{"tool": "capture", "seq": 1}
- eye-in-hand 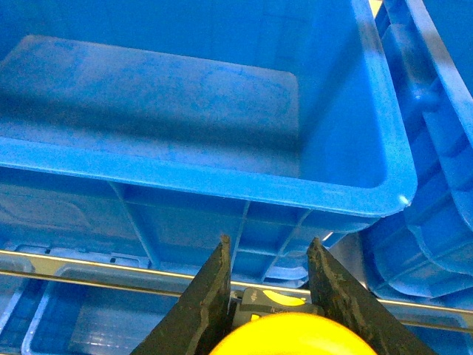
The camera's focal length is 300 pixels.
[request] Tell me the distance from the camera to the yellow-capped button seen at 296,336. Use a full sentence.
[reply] The yellow-capped button seen at 296,336 sits 0.061 m from the camera.
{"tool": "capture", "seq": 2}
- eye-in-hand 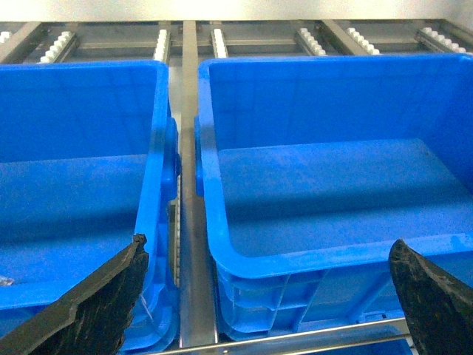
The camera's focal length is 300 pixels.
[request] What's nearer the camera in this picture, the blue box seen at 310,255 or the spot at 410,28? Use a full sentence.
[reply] In the comparison between the blue box seen at 310,255 and the spot at 410,28, the closer to the camera is the blue box seen at 310,255.
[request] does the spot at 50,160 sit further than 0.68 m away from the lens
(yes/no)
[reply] no
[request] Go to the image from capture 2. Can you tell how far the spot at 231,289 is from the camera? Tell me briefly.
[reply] The spot at 231,289 is at a depth of 0.235 m.
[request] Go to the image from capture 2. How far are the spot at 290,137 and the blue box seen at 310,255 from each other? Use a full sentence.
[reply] The segment joining the spot at 290,137 and the blue box seen at 310,255 has a length of 0.349 m.
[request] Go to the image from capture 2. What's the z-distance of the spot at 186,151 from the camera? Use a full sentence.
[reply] The z-distance from the camera to the spot at 186,151 is 0.488 m.
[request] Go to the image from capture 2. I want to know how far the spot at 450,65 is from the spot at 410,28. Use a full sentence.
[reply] The actual distance between the spot at 450,65 and the spot at 410,28 is close to 0.717 m.
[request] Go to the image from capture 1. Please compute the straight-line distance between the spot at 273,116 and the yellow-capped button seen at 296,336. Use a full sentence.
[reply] Going straight from the spot at 273,116 to the yellow-capped button seen at 296,336 covers 0.351 m.
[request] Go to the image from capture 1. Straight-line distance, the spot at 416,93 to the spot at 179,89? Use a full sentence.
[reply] Going straight from the spot at 416,93 to the spot at 179,89 covers 0.290 m.
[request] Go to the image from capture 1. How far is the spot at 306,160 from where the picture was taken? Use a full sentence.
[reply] Relative to the camera, the spot at 306,160 sits at a depth of 0.321 m.
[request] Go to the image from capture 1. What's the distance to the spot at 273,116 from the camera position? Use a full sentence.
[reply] The estimated depth of the spot at 273,116 from the camera is 0.389 m.
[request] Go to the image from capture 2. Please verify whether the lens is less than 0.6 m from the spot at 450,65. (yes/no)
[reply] yes
